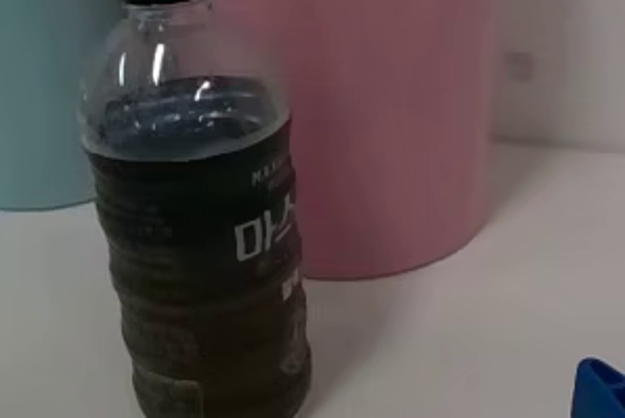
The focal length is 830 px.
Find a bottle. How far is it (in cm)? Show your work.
Position in the image: (198, 183)
Endpoints: (95, 202), (292, 163)
Apparent size = √((292 - 95)² + (202 - 163)²) = 201 px
Real size ≈ 6.6 cm
Distance from the camera = focal length × real size / apparent size = 830 × 6.6 / 201 = 27.3 cm
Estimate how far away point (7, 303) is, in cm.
39.7
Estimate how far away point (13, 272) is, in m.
0.42
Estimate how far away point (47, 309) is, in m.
0.39
